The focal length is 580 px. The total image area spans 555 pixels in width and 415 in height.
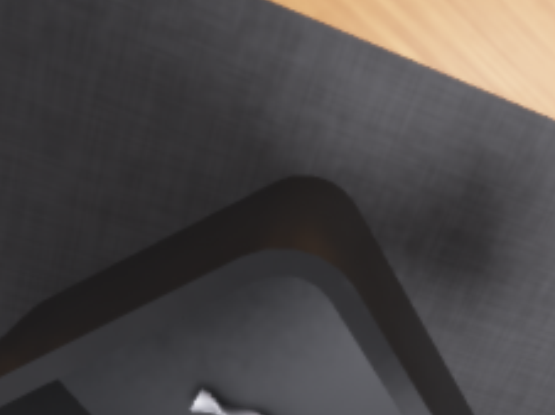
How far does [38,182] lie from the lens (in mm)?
147

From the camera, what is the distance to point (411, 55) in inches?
4.96

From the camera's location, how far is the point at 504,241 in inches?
5.33

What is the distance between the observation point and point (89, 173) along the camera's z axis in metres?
0.14

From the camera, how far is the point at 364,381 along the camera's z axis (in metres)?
0.15
